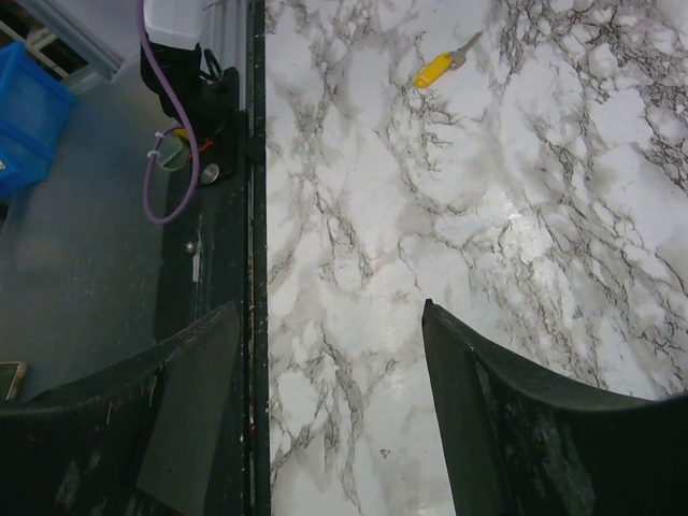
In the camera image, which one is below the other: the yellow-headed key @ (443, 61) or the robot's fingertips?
the robot's fingertips
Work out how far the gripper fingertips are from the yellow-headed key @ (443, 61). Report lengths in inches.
16.0 inches
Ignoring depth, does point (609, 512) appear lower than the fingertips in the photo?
yes
